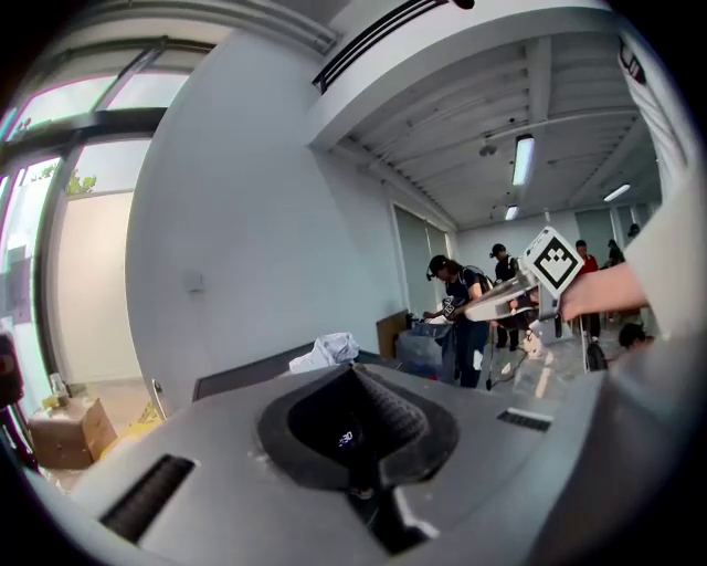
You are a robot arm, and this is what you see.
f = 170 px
Not the pixel distance, the real one: how far is the spot at (240, 218) from the spot at (360, 242)? Reply in plain English.
Answer:
The spot at (240, 218) and the spot at (360, 242) sit about 3.3 feet from each other.
What's the straight distance from the spot at (404, 252) over to the spot at (493, 194)? Reply in plain English.
Answer:
The segment joining the spot at (404, 252) and the spot at (493, 194) has a length of 8.1 feet.
What's the camera's distance to the spot at (307, 150)? Reply in plain English.
Answer:
In camera coordinates, the spot at (307, 150) has a depth of 3.8 feet.
How far does the spot at (493, 194) lie from the point of view of this shot? Reply in plain English.
Answer:
The photo places the spot at (493, 194) at a depth of 8.3 feet.
Which is the closer of the two, the spot at (409, 276) or the spot at (360, 242)? Reply in plain English.
Answer:
Out of the spot at (409, 276) and the spot at (360, 242), closest to the camera is the spot at (360, 242).
